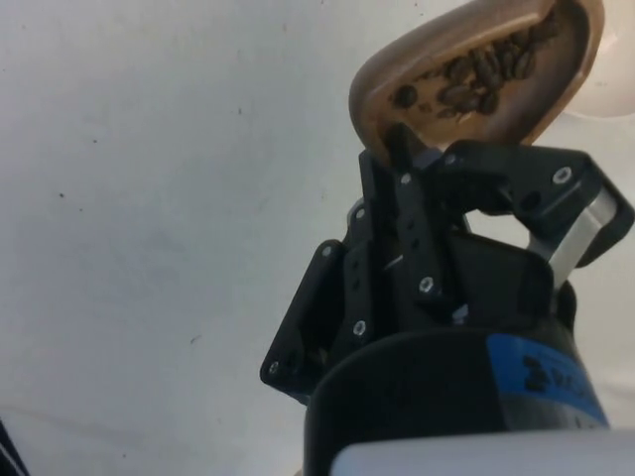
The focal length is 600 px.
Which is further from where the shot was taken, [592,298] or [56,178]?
[592,298]

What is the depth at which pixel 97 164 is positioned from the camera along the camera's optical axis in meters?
0.481

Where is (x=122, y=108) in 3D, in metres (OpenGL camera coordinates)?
(-0.147, 0.104, -0.453)

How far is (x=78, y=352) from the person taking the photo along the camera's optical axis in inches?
23.92

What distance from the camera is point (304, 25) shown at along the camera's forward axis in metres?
0.419

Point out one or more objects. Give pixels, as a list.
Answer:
- dark roasted coffee beans [475,75]

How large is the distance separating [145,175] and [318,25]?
18.2cm

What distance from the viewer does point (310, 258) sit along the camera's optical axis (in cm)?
54.0

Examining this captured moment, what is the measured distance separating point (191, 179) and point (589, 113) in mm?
299

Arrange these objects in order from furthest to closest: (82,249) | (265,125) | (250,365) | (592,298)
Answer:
(250,365) > (592,298) > (82,249) > (265,125)

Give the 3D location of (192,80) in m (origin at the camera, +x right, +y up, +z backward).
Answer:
(-0.092, 0.122, -0.442)

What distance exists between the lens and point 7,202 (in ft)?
1.643

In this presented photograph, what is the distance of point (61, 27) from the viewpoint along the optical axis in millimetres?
417

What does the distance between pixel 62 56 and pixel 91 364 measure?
0.321 meters

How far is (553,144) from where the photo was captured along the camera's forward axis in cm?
47.6

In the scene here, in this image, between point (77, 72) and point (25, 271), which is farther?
point (25, 271)

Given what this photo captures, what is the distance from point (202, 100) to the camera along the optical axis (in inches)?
17.74

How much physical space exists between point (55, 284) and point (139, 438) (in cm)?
23.3
